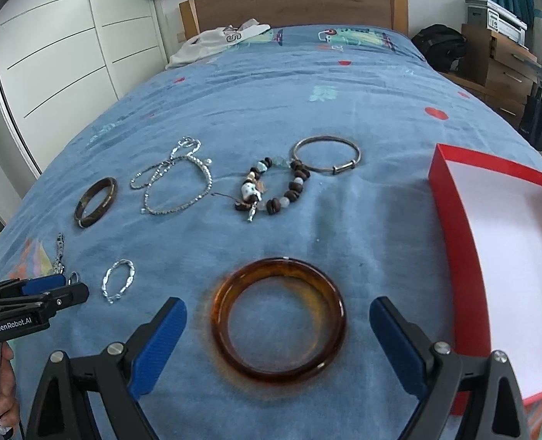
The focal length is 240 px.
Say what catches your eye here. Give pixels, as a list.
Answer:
- amber bangle (279, 324)

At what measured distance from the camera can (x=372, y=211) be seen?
0.167 m

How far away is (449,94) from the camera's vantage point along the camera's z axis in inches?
15.57

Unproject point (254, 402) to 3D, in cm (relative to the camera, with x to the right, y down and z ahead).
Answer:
(-0.9, 9.3, 9.5)

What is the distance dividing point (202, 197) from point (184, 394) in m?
0.159

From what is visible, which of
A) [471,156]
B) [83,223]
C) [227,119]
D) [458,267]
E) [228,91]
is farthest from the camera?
[228,91]

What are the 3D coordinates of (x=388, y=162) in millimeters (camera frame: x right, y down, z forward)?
(116, -58, 210)

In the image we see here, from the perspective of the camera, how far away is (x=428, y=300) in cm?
11.5

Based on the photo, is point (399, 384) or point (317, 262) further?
point (317, 262)

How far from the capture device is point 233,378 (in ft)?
0.346

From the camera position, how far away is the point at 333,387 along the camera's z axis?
0.309 feet

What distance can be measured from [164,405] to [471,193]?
0.993ft

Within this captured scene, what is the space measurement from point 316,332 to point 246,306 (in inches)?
1.71

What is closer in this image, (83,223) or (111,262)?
(111,262)

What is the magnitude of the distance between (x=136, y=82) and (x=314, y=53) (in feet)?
4.189

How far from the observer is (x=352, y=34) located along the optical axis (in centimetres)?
87.5

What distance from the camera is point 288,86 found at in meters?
0.412

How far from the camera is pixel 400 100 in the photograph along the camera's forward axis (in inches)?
13.26
